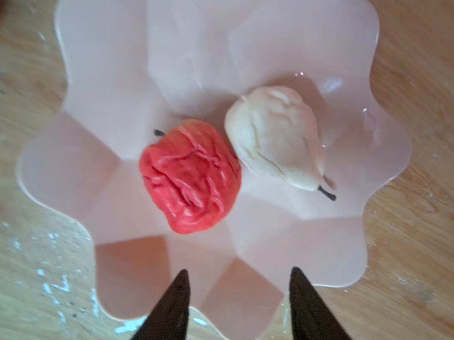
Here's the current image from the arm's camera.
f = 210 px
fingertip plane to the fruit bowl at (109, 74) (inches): 3.6
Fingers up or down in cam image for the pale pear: up
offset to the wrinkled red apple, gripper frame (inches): 1.2 to the left; 0.7 up; 2.0 forward
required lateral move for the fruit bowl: left
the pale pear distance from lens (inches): 5.6
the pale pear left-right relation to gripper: right
